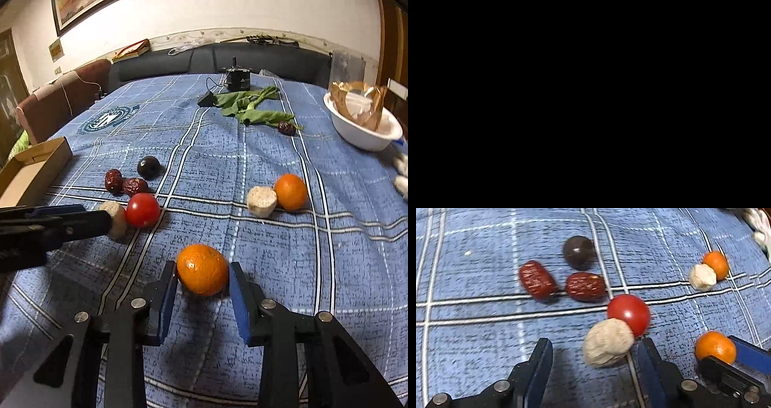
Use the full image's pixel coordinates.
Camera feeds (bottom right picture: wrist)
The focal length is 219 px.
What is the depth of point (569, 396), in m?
0.125
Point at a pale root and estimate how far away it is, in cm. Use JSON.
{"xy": [607, 347], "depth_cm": 12.1}
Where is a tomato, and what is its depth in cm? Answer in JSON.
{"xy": [629, 314], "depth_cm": 14.0}
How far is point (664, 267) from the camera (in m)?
0.209
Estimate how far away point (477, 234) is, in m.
0.167
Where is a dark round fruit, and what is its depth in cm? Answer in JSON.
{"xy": [578, 252], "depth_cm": 16.8}
